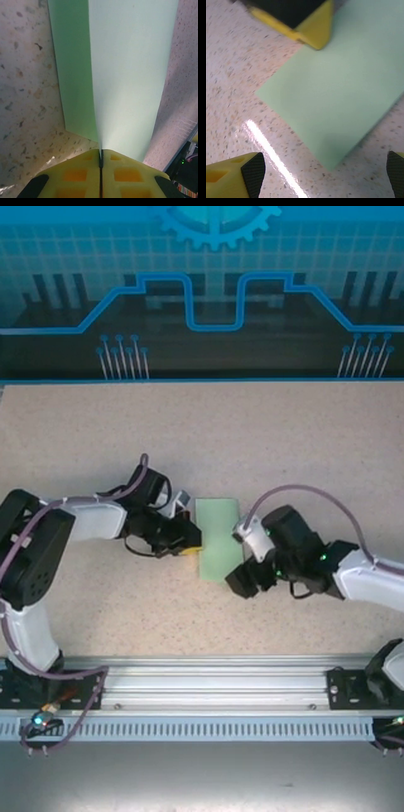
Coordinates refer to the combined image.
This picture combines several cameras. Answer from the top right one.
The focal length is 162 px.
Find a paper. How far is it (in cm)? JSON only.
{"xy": [356, 79], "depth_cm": 15.4}
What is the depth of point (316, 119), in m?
0.152
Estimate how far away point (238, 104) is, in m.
0.169
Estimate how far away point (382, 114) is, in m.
0.144
